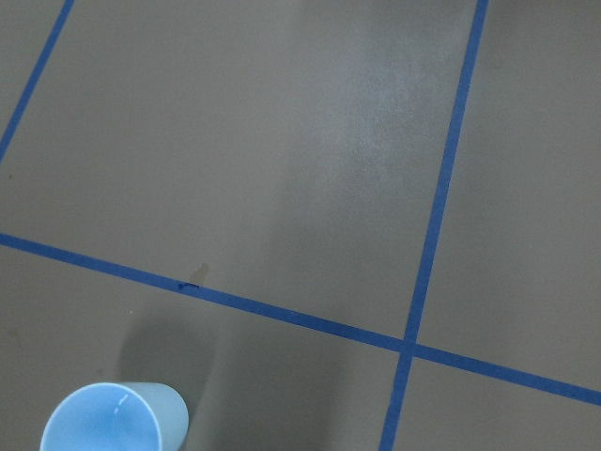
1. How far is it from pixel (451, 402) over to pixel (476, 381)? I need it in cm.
2.5 centimetres
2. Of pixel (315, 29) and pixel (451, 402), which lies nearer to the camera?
pixel (451, 402)
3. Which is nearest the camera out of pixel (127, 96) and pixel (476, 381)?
pixel (476, 381)
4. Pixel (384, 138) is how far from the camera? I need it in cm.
37.8 centimetres
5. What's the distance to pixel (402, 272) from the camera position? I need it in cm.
35.2 centimetres
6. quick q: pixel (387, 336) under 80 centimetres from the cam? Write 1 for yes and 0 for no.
1
